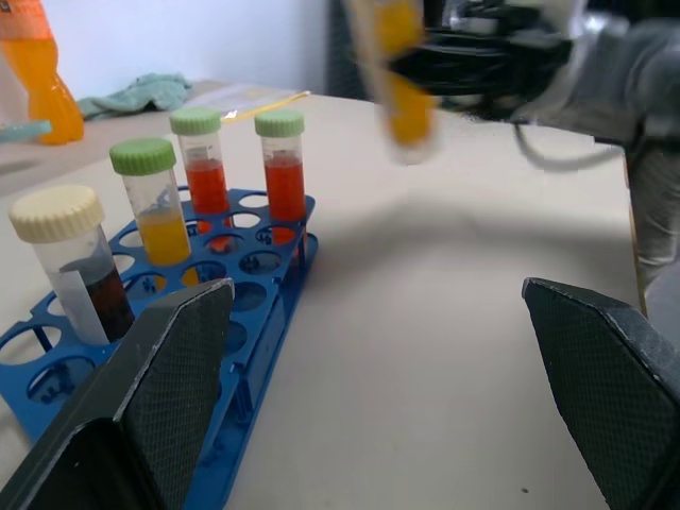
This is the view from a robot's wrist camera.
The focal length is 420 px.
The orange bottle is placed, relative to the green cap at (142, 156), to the left in this shot.
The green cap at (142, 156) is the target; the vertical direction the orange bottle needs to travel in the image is down.
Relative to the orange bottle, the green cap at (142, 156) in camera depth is closer.
